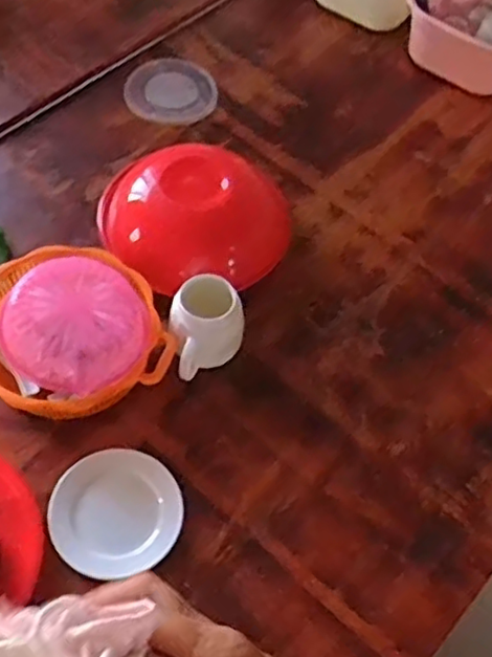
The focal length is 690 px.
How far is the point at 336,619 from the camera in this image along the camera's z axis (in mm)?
727

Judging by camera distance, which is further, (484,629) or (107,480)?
(484,629)

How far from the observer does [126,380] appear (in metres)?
0.771

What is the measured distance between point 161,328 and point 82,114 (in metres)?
0.458

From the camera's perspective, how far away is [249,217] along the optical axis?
92.0 centimetres

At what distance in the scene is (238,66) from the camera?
3.746 ft

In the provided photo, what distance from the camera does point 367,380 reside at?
88.4 cm

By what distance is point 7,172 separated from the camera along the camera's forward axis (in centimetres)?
100.5

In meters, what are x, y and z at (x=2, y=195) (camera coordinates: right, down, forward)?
(-0.347, -0.186, 0.992)

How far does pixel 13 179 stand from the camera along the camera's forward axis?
1.002 m

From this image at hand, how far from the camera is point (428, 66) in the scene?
118.1cm

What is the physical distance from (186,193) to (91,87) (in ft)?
1.071

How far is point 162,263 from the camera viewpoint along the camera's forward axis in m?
0.910

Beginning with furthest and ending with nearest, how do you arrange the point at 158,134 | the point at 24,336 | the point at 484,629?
the point at 158,134 → the point at 484,629 → the point at 24,336

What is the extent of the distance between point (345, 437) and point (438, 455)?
4.48 inches

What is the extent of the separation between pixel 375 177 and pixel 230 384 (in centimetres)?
39.9

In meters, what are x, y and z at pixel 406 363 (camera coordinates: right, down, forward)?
(0.208, 0.048, 0.897)

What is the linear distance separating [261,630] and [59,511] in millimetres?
253

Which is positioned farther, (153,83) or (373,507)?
(153,83)

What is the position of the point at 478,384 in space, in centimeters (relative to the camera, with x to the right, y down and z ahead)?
(29.6, 7.4, 88.1)

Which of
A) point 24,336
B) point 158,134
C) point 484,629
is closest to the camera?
point 24,336

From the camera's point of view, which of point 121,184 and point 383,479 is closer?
point 383,479

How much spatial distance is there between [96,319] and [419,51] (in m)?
0.736
